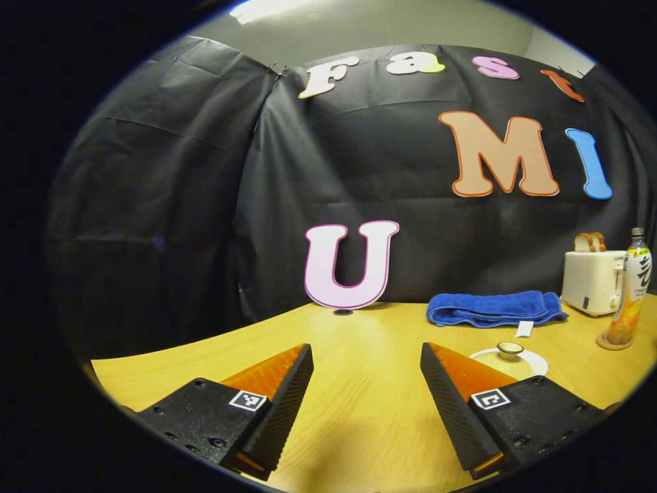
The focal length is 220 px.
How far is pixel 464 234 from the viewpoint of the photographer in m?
0.53

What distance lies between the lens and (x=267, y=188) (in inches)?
27.61

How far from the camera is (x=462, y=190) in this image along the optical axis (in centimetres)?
50.7

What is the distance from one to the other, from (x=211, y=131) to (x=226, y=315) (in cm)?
70.4

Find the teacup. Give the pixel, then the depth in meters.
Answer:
(510,357), 0.191 meters

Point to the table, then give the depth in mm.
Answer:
(354, 356), 304 mm

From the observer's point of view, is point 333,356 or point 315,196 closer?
point 333,356

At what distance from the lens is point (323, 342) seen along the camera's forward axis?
365mm

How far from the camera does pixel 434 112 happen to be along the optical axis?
522 mm

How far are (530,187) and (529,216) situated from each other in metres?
0.10

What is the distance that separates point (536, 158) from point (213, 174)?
1.01 m

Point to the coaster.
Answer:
(608, 345)

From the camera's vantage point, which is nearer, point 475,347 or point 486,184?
point 475,347

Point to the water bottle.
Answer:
(629, 290)

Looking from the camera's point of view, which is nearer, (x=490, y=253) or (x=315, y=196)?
(x=490, y=253)

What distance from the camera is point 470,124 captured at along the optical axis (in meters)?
0.46

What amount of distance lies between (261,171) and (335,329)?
0.61m

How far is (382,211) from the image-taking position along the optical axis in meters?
0.65

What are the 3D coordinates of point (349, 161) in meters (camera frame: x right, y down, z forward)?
(0.060, -0.319, 0.677)

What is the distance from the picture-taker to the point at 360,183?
2.186ft

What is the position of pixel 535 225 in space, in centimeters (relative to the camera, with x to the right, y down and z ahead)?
(58.6, -7.5, 41.7)
